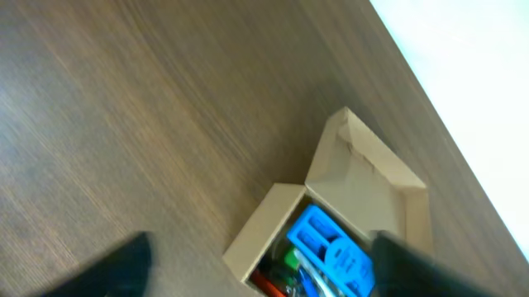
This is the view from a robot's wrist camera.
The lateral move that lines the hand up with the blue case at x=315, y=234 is 6 cm to the right.
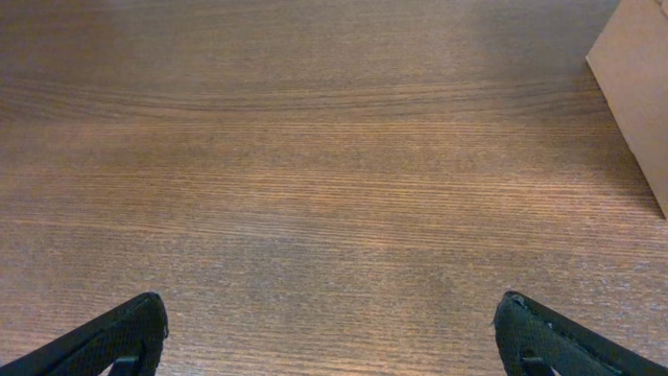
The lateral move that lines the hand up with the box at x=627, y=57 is 18 cm to the right.
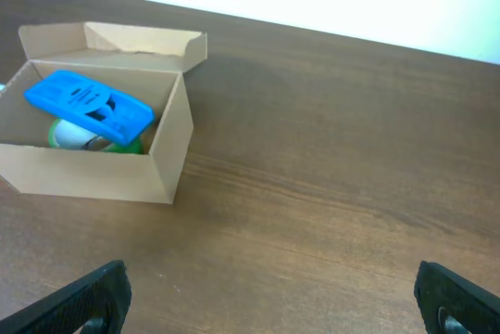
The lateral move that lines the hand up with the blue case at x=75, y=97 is 23 cm to the left.
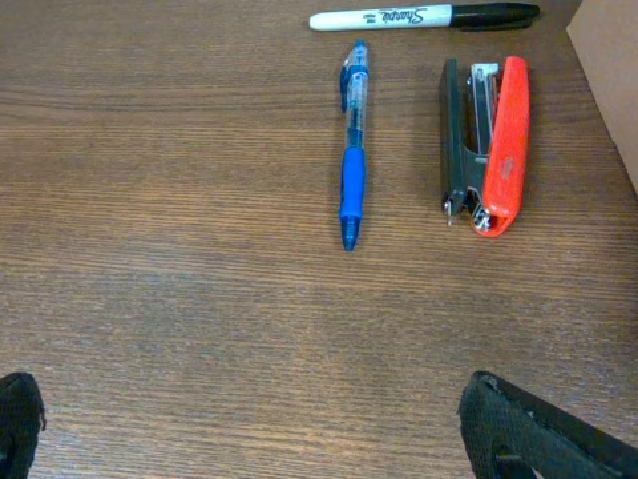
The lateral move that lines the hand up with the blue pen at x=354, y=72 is 6 cm to the right.
